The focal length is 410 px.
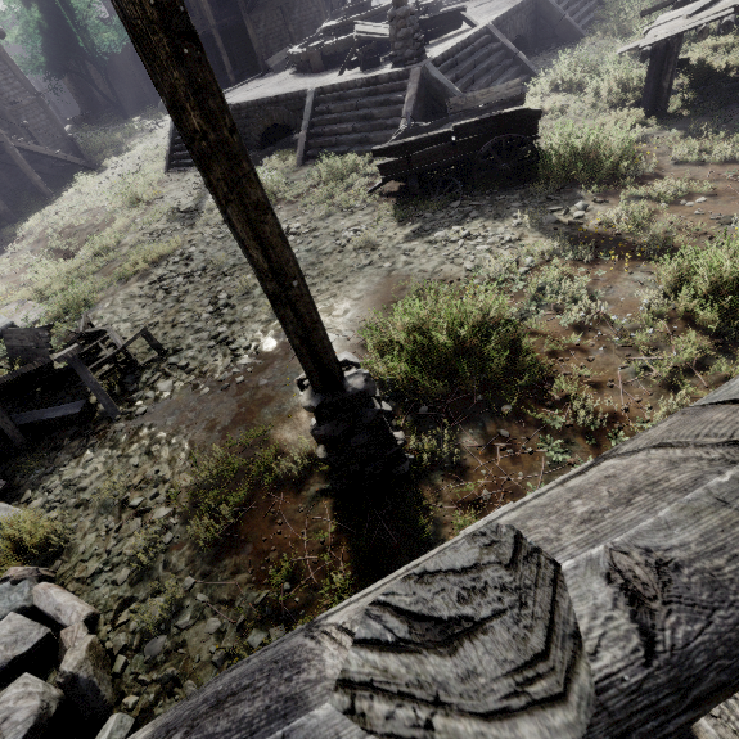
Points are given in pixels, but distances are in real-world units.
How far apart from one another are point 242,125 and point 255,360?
12795 millimetres

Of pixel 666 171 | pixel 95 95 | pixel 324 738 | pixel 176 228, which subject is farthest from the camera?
pixel 95 95

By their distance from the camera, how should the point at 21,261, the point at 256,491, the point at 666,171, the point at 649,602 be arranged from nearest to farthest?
the point at 649,602 < the point at 256,491 < the point at 666,171 < the point at 21,261

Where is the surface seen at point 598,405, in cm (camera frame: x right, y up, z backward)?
(223, -35, -408)

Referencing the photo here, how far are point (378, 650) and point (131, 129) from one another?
32632mm

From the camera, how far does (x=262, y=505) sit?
4253 mm

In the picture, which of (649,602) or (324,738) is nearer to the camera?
(324,738)

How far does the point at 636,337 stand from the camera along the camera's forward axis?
4.43 meters

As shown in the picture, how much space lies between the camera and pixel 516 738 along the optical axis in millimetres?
734

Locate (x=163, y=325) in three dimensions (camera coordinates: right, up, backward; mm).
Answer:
(-3825, 819, -7538)

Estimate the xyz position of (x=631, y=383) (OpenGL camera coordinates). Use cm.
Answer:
(261, -14, -416)

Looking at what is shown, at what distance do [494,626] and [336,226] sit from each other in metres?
8.57

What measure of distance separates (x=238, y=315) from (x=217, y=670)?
517cm

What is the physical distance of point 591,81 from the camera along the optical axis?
10.7 meters

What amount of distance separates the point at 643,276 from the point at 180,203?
12987 millimetres

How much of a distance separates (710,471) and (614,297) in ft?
15.8

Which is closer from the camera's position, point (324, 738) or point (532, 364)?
point (324, 738)

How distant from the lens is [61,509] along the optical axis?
16.2ft

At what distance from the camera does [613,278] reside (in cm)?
530

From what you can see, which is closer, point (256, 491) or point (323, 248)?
point (256, 491)

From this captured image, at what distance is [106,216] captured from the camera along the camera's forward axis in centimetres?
1421

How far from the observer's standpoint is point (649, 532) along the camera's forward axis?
2.81 feet

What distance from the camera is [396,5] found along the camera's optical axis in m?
10.2
